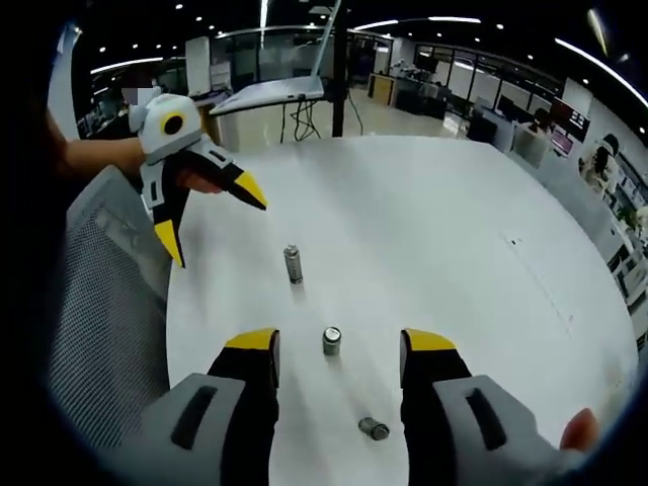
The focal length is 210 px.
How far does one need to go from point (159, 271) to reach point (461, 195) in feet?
1.962

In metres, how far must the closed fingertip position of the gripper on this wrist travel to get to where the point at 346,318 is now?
0.102

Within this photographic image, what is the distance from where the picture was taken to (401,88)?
375.0cm

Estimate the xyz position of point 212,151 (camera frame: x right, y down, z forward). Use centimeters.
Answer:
(-14.0, -10.3, 20.6)

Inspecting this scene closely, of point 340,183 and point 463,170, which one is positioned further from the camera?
point 463,170

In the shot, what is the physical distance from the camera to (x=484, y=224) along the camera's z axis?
35.1 centimetres

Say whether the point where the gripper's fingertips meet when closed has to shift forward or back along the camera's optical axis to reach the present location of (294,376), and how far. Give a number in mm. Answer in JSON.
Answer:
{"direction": "forward", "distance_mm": 51}

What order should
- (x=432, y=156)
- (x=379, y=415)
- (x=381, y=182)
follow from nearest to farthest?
(x=379, y=415) < (x=381, y=182) < (x=432, y=156)

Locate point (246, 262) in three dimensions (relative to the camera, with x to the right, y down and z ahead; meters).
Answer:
(-0.114, 0.030, 0.268)

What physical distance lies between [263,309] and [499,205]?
54.8cm

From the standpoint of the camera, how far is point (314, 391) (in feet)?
0.548

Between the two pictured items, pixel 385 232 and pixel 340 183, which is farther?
pixel 340 183

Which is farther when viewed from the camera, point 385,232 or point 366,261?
point 385,232

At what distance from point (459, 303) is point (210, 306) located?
31.2cm

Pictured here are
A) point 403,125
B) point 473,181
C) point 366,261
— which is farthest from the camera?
point 403,125

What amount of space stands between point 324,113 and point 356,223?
3.276 m

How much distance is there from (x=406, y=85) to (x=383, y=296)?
515.5 cm

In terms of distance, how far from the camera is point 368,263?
277mm

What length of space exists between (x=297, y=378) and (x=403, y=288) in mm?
163

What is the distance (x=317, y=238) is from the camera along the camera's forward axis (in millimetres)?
304

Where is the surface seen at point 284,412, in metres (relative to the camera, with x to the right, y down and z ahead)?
(-0.045, 0.161, 0.149)

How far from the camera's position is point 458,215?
36.3 centimetres

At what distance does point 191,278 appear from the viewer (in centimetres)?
24.3

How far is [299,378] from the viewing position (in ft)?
0.576

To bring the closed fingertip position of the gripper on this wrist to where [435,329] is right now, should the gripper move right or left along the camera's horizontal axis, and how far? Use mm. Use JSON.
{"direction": "right", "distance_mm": 116}

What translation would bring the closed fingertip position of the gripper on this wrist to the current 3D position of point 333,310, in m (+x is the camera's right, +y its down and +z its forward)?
(-0.003, 0.016, 0.105)

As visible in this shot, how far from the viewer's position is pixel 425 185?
1.395 feet
